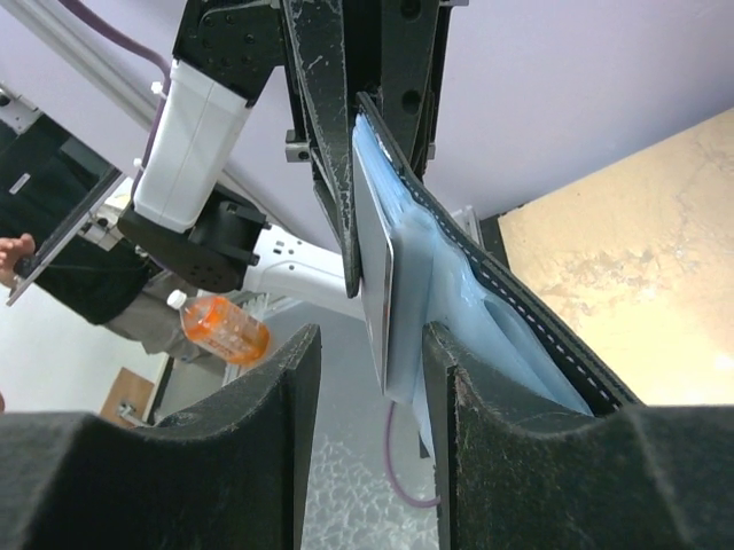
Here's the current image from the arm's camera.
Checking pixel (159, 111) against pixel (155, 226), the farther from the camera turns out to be pixel (155, 226).
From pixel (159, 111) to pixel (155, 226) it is 0.11 m.
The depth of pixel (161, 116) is 0.35 m.
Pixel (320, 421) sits 0.71 m from the camera.
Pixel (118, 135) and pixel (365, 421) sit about 0.72 m from each other.
